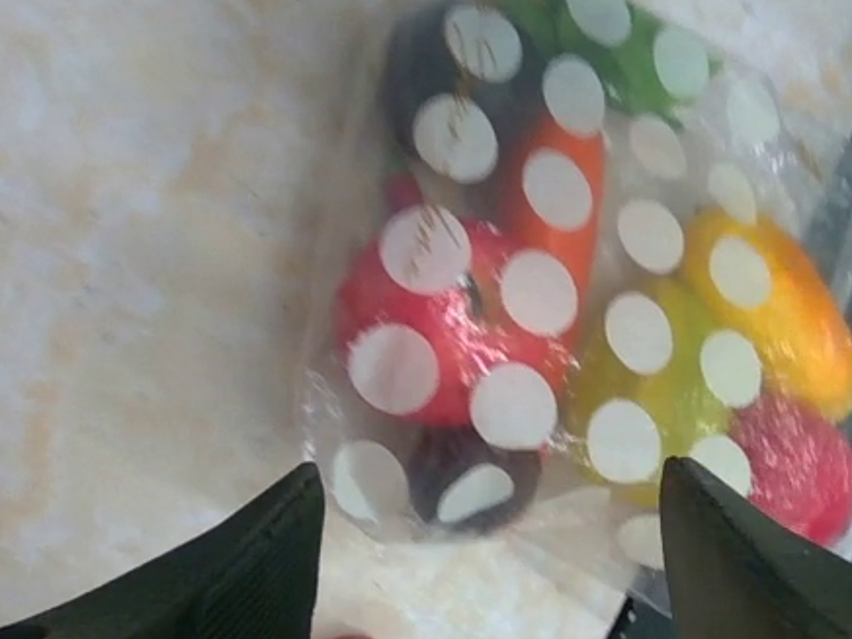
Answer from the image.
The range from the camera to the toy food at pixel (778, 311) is 0.339 meters.
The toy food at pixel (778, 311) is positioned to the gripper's right.
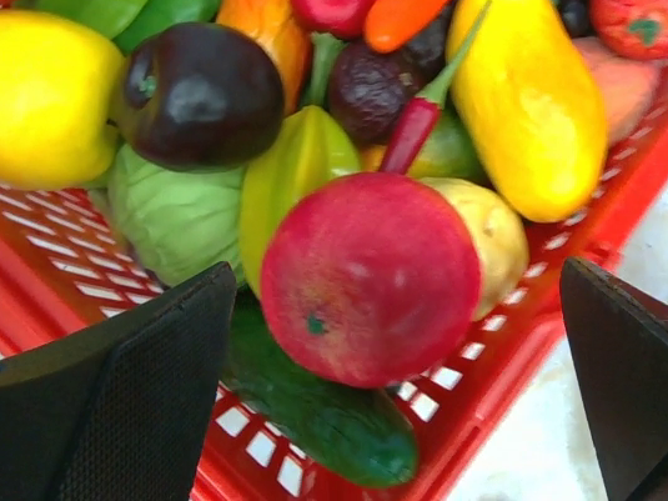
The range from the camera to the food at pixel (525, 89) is 0.228 meters.
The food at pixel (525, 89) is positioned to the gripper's right.
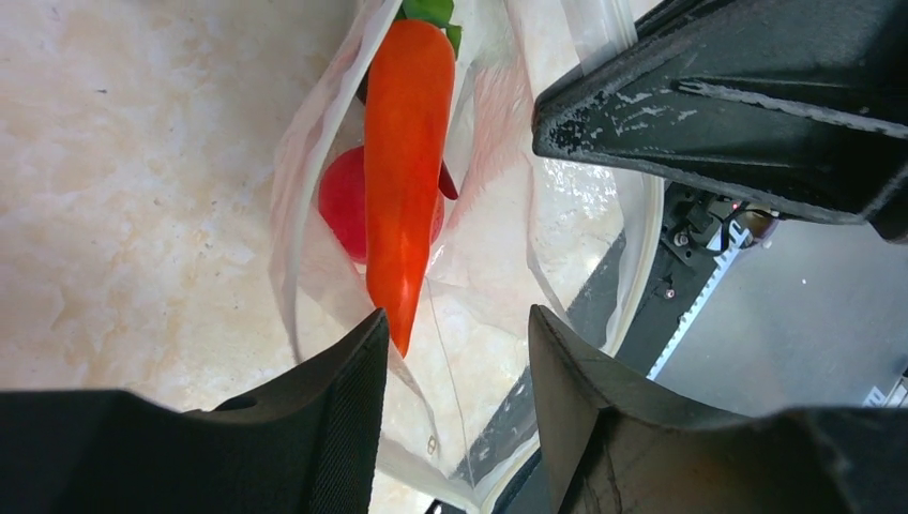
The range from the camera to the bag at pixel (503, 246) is 0.381 meters.
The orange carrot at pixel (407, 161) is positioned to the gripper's left.
